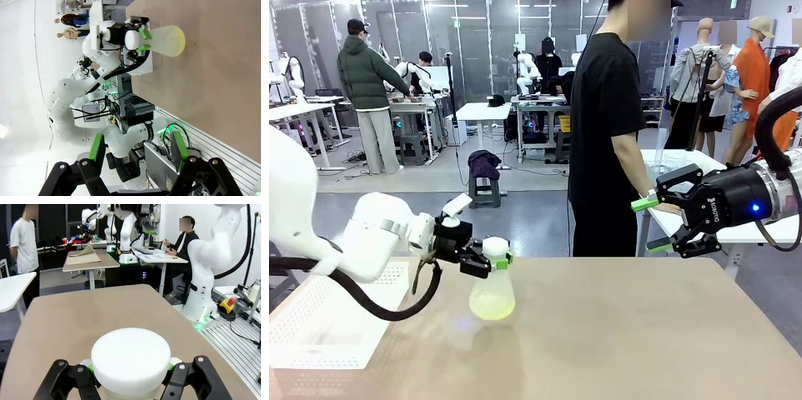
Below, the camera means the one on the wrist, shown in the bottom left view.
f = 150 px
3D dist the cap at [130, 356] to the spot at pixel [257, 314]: 100 centimeters
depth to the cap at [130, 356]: 10 centimeters
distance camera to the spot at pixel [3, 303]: 62 centimeters
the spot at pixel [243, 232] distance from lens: 176 centimeters
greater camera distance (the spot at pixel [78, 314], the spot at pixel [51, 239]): the spot at pixel [51, 239]
